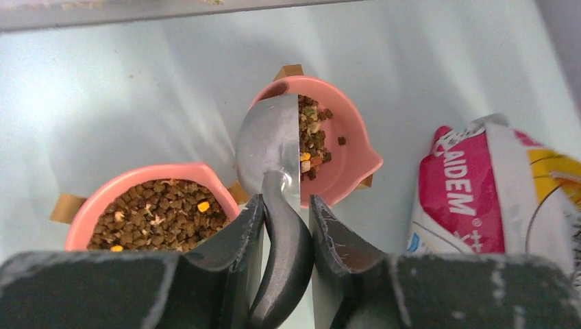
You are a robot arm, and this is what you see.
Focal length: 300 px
**Question:** quick q: the spot at (62, 15) under 200 millimeters from the cam? Yes or no?
**Answer:** no

**Question:** How far from the camera would you say the spot at (6, 164) is? A rough figure will do.
**Answer:** Looking through the camera, the spot at (6, 164) is about 239 millimeters away.

**Question:** How far off is the spot at (90, 30) from whoever took this picture? A rough figure will do.
**Answer:** Looking through the camera, the spot at (90, 30) is about 278 millimeters away.

**Question:** Where along the depth axis is the spot at (547, 203), counting from the camera? A rough figure will do.
**Answer:** Measured from the camera, the spot at (547, 203) is 265 millimeters away.

**Question:** Taking depth into account, what's the distance between the spot at (453, 220) and the spot at (6, 164)? A rough figure will do.
**Answer:** The Euclidean distance from the spot at (453, 220) to the spot at (6, 164) measures 404 millimeters.

**Question:** So how far is the spot at (62, 15) from the spot at (392, 205)? A rough figure will do.
**Answer:** The 3D distance between the spot at (62, 15) and the spot at (392, 205) comes to 402 millimeters.

**Question:** Can you tell if the spot at (511, 21) is more than 310 millimeters away from the camera? Yes or no?
**Answer:** yes

